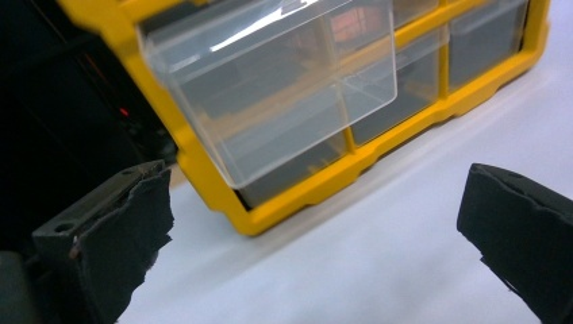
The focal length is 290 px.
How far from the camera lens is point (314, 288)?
231mm

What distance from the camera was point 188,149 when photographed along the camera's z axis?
0.698 feet

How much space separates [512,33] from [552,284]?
0.356 metres

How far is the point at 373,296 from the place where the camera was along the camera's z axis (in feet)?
0.692

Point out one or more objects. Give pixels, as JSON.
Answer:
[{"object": "clear drawer", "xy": [269, 88]}]

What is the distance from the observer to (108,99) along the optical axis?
1.257 m

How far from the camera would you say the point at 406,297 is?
20.3 centimetres

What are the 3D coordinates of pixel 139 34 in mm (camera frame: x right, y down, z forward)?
(-86, -75, 171)

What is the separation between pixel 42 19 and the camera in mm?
874

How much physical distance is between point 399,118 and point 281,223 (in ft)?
0.531

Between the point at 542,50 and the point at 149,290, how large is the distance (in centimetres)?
49.1

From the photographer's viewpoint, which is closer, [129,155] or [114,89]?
[129,155]

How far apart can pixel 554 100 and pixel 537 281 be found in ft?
1.073

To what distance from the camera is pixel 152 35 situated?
176 millimetres

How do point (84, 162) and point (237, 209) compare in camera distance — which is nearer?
point (237, 209)

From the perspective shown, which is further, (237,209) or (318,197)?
(318,197)

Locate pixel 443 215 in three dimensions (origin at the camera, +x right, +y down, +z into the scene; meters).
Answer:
(0.130, 0.044, 0.241)

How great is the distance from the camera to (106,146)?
4.145 ft
